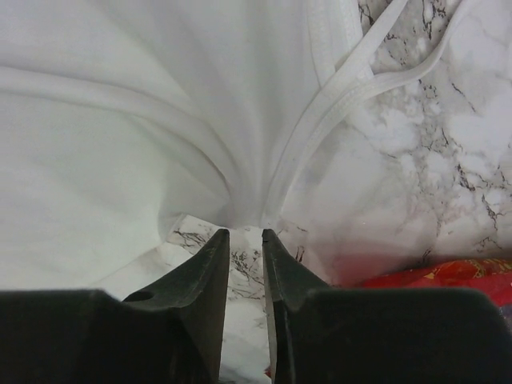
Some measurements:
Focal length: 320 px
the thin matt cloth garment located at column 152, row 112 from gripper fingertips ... 6.9 cm.
